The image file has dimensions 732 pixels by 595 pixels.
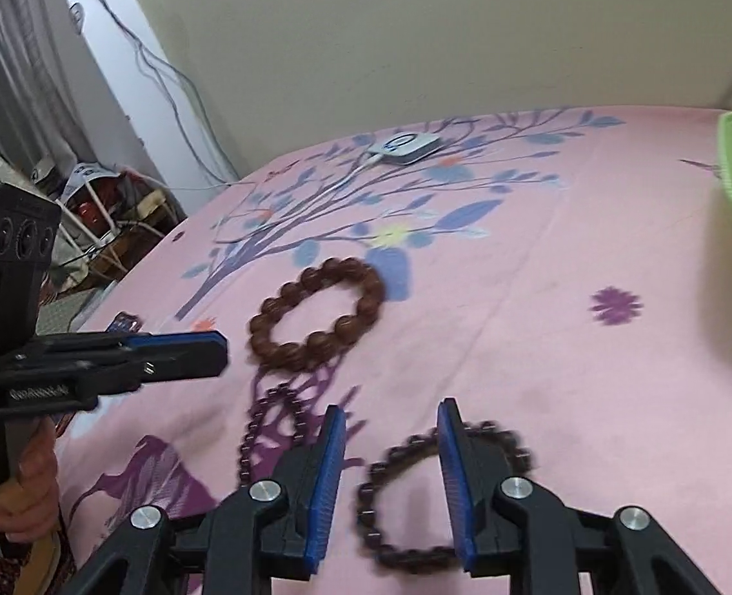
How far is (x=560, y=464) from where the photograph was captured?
0.388 ft

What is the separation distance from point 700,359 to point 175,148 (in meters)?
0.90

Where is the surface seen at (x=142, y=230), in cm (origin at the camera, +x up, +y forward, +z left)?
(15.0, 75.4, 48.7)

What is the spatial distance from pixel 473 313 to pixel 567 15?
0.35m

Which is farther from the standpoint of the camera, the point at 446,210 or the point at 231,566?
the point at 446,210

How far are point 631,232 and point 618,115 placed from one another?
239mm

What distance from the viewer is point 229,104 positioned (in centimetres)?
68.8

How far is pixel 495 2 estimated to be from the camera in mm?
326

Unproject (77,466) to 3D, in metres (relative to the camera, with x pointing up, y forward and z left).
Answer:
(-0.136, 0.243, 0.245)

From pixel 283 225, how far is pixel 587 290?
31.3cm

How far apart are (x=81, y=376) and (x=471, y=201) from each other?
273 millimetres

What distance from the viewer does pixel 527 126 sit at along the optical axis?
0.39 m

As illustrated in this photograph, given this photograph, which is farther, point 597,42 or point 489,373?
point 597,42

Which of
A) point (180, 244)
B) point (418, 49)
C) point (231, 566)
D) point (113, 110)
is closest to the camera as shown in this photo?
point (231, 566)

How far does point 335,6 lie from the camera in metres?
0.43

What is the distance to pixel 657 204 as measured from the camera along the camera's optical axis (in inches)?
7.87

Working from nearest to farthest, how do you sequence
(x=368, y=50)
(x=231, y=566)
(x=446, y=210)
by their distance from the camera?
(x=231, y=566), (x=446, y=210), (x=368, y=50)

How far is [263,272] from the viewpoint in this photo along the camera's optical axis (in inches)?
13.28

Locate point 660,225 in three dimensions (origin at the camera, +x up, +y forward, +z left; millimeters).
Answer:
(45, 184, -172)

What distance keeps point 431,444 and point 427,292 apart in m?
0.10

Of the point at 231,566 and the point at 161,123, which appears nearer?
the point at 231,566

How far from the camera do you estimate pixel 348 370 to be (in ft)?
0.66

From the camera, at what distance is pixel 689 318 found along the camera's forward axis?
5.21 inches
